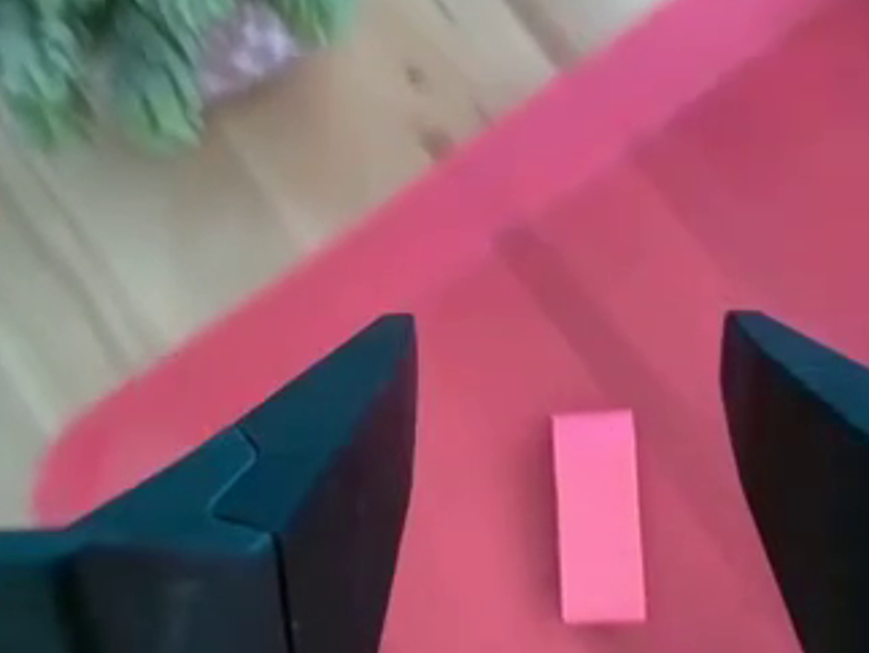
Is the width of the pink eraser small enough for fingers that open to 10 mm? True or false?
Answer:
false
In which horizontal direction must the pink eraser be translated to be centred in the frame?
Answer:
left
